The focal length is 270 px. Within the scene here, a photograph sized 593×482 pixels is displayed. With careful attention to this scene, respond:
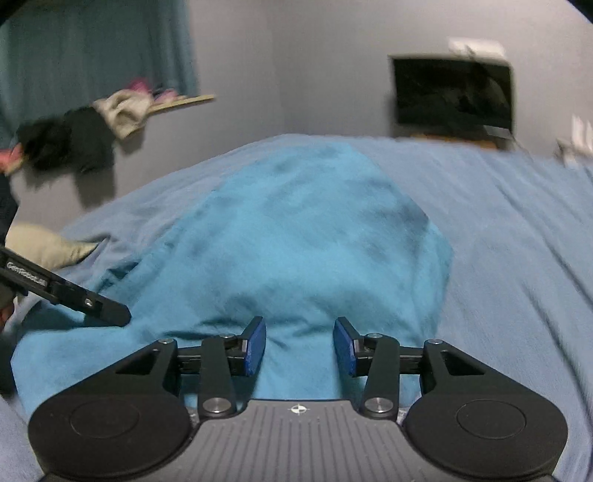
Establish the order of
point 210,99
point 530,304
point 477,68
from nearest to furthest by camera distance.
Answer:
point 530,304
point 477,68
point 210,99

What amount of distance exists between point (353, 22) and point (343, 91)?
52.1cm

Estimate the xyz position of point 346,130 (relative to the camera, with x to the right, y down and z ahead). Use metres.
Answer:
(0.326, -0.852, 1.795)

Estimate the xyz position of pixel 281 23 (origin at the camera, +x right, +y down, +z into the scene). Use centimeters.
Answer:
(-14.6, -171.0, 152.5)

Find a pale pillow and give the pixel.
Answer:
[45, 248]

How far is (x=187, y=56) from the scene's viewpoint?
1.381 metres

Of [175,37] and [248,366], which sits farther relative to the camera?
[175,37]

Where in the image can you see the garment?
(297,237)

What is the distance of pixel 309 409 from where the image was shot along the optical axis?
0.055m

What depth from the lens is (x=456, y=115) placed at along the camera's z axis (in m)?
1.218

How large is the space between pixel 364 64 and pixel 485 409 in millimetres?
1913

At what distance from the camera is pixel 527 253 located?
23.0 centimetres

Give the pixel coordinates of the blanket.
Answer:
[512,237]

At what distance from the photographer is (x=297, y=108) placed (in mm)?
1907

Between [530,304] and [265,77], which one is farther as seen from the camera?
[265,77]

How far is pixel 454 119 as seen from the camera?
1242 mm

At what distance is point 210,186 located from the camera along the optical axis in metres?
0.497

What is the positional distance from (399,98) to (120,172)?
5.580 feet

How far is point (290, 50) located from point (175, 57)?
84.1 cm

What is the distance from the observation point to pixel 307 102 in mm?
1827

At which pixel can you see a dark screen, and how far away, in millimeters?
(452,93), 1156 millimeters
